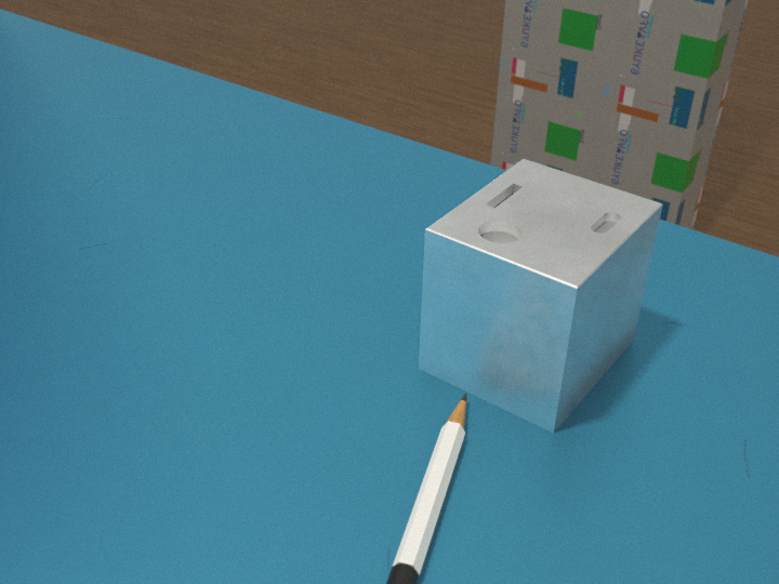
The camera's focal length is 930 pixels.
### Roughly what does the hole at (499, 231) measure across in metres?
0.017 metres

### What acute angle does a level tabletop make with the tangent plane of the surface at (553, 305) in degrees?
90 degrees

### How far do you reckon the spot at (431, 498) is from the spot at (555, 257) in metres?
0.100 metres

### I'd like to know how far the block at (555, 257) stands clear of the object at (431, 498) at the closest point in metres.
0.006 metres

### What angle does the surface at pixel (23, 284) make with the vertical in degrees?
90 degrees

